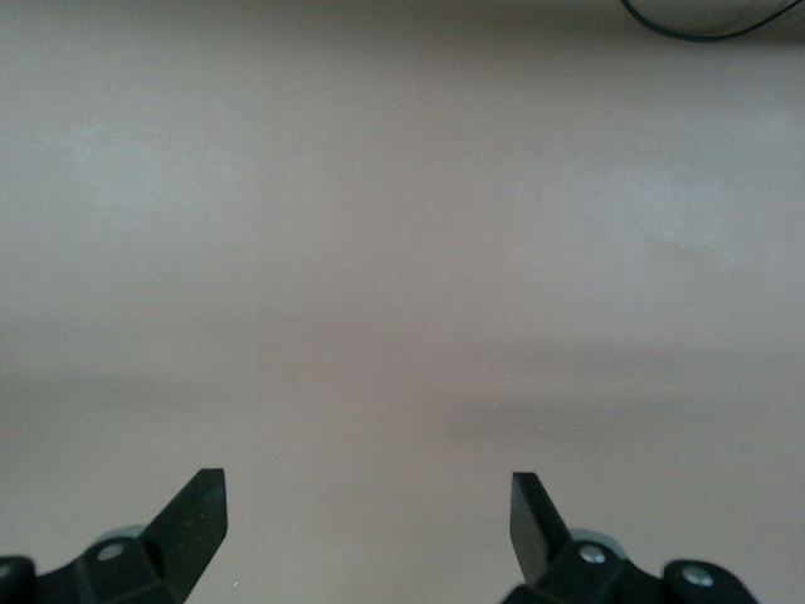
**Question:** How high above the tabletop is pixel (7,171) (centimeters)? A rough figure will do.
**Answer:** 0

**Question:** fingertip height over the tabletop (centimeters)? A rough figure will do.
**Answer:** 41

